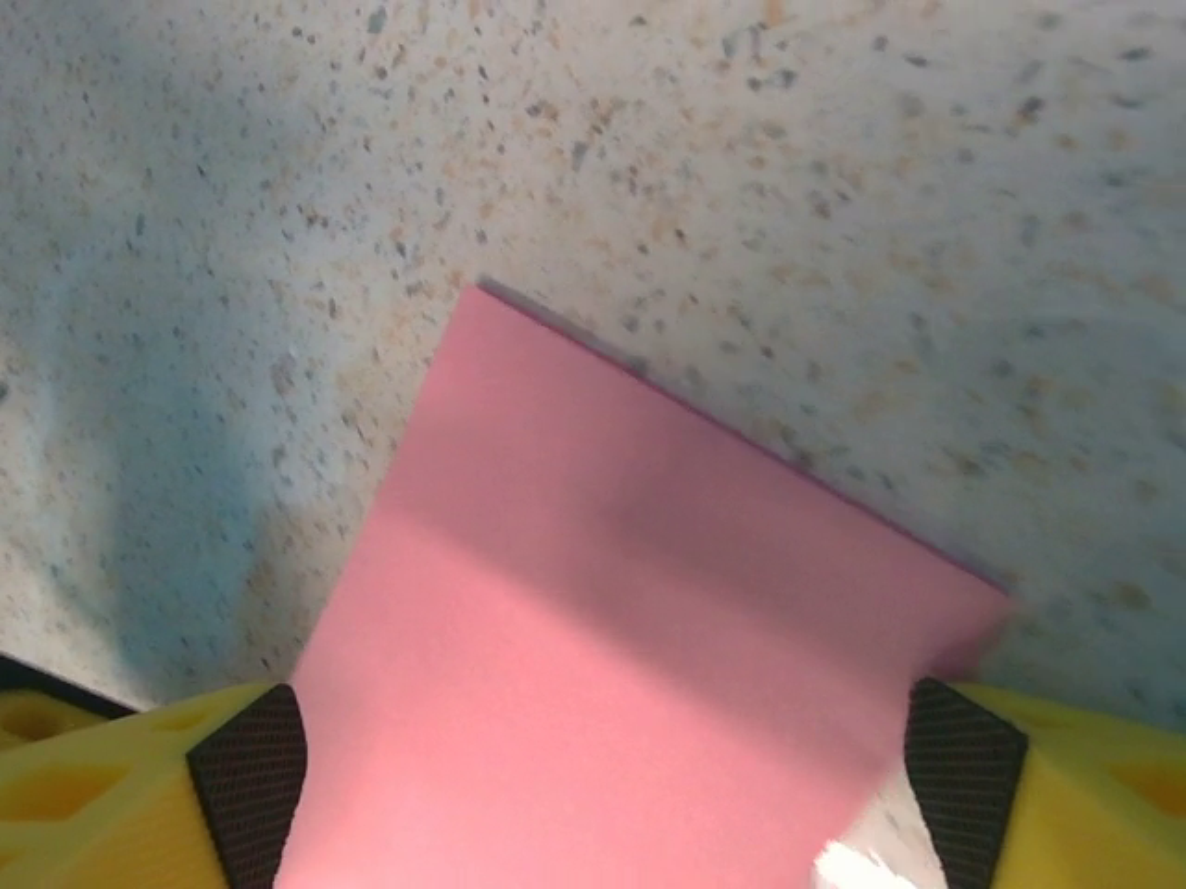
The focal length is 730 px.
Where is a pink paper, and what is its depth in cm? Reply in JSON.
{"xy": [616, 656], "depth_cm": 11.9}
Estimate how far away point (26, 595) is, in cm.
21.8
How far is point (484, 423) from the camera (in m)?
0.128
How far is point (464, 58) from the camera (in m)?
0.126
